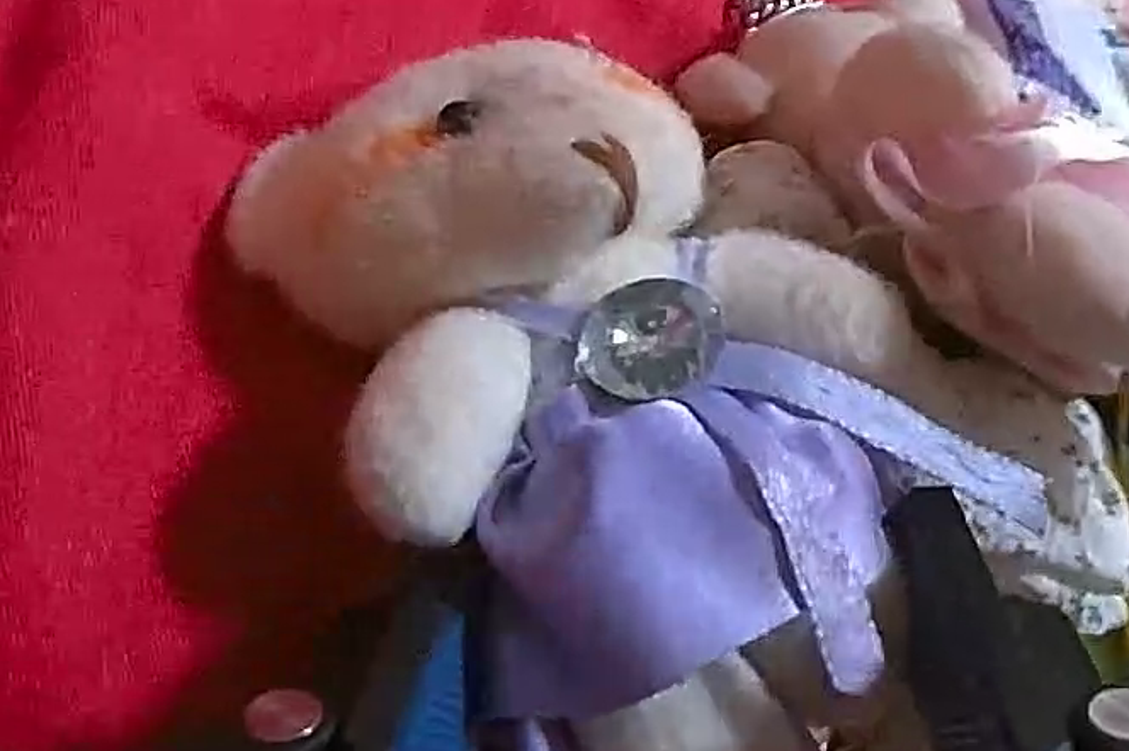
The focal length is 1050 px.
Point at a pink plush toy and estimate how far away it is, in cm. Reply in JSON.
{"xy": [1056, 242], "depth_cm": 11.7}
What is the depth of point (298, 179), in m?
0.115
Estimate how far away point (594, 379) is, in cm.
10.2
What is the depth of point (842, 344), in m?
0.120
